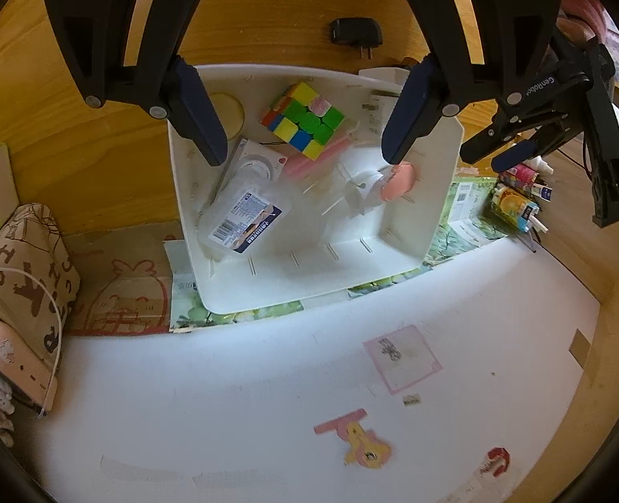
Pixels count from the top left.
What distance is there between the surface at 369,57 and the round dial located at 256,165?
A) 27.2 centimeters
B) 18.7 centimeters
B
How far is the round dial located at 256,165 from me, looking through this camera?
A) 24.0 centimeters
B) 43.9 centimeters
A
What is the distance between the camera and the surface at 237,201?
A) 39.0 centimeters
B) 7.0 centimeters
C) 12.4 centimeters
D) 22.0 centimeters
D
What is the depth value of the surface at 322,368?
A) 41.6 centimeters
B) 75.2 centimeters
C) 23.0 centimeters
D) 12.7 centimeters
C
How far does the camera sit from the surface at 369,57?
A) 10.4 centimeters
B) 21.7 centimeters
B
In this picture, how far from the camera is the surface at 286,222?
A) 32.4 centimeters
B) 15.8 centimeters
A
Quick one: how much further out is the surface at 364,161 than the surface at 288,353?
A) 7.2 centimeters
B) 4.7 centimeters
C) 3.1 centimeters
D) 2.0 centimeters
A
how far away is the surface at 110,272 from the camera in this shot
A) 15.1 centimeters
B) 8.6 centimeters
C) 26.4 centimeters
C
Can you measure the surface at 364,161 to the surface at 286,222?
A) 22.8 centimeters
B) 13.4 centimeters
B
